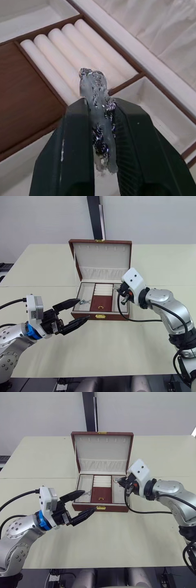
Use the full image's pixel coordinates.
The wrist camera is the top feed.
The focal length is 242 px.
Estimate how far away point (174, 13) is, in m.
0.194
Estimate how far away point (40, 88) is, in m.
0.173
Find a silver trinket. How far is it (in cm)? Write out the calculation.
Location: (95, 100)
Edges: (92, 69), (113, 173)
Size in pixels = √((113 - 92)² + (173 - 69)²) = 106 px
Physical size ≈ 4.3 cm
Distance from the camera = focal length · physical size / size in pixels = 242 · 4.3 / 106 = 9.8 cm
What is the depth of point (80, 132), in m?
0.071
